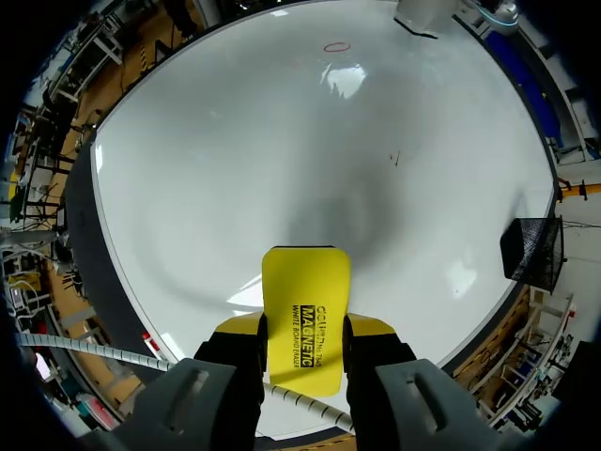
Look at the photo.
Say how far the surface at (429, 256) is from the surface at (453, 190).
Estimated: 80 millimeters.
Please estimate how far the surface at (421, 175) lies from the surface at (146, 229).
Around 296 millimeters, point to point.
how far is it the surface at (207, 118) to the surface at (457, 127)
It's about 295 millimeters.
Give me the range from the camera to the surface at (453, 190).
170 millimeters from the camera.
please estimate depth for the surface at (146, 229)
It's 166 millimeters away.
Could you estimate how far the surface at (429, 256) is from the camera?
171 millimeters from the camera.
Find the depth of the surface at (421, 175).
169 millimeters or so.
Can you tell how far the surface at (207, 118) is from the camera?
About 164 millimeters.
